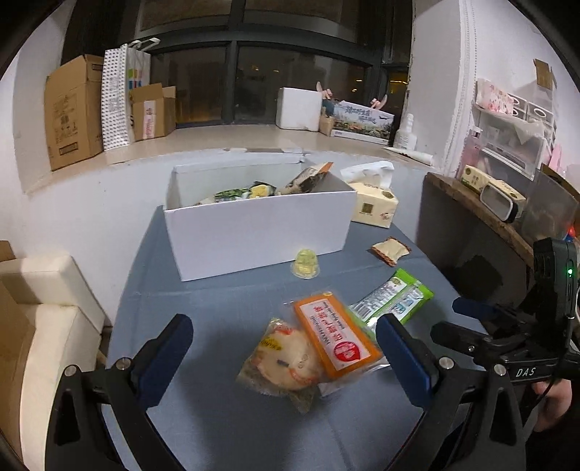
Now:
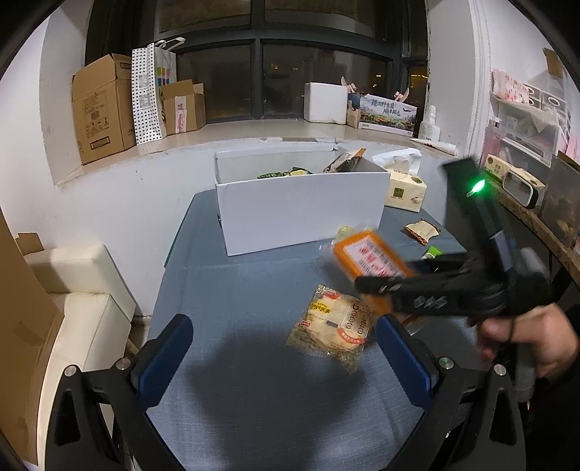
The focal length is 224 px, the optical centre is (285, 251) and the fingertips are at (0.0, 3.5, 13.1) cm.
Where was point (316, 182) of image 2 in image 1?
[273, 205]
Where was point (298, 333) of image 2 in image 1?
[248, 370]
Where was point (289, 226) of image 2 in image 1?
[244, 251]
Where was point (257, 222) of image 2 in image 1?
[210, 248]
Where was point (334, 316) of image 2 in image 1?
[285, 354]
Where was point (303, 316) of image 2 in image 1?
[254, 352]
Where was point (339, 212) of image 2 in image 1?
[300, 234]
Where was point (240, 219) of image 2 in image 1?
[192, 246]
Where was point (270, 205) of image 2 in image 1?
[222, 230]
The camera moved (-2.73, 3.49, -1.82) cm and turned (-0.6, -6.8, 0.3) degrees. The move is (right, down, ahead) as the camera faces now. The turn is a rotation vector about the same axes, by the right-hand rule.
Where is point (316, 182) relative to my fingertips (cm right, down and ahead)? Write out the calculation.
Match in image 1: (273, 205)
Lens distortion: too large to triangulate
Depth by eye ≈ 30.5 cm
Right of the camera ≈ 4.4 cm
Down from the camera ≈ -9.9 cm
From the fingertips = (right, down, depth) - fingertips = (4.4, -9.9, 30.5) - (0.0, 3.5, 13.1) = (4.4, -13.4, 17.4) cm
Is that point where the fingertips would close? no
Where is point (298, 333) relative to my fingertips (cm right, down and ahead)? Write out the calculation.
Match in image 1: (248, 370)
Lens distortion: too large to triangulate
Depth by eye ≈ 23.5 cm
Right of the camera ≈ 1.4 cm
Down from the camera ≈ 9.0 cm
From the fingertips = (right, down, depth) - fingertips = (1.4, 9.0, 23.5) - (0.0, 3.5, 13.1) = (1.4, 5.5, 10.4) cm
Is that point where the fingertips would close? no
